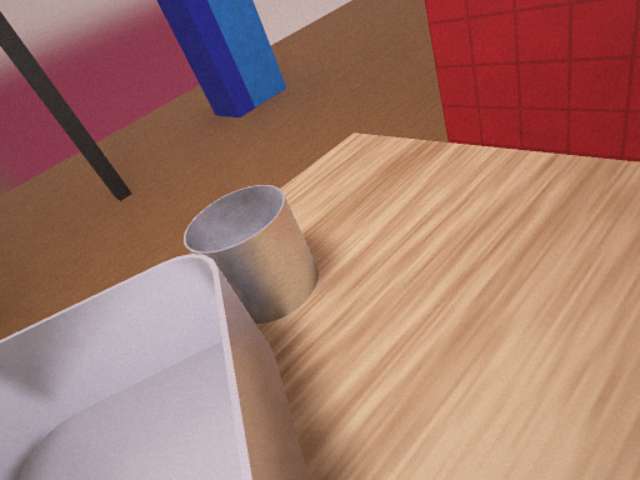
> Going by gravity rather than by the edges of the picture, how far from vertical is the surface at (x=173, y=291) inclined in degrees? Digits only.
0
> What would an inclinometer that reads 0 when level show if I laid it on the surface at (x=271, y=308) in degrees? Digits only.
90
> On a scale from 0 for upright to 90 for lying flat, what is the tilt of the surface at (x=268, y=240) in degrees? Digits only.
0
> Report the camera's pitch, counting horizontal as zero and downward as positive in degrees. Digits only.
35
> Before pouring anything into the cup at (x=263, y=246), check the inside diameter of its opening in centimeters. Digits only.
7
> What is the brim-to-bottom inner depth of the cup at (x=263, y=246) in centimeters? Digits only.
6
